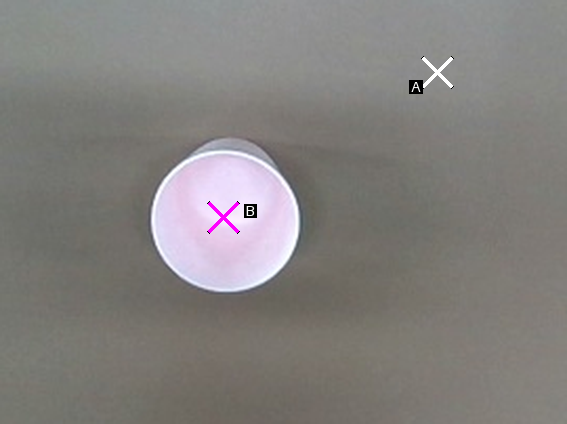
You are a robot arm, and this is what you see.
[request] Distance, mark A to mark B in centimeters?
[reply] Close to 15.5 centimetres.
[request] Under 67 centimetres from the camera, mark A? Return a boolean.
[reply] True
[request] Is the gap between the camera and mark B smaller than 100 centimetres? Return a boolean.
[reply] True
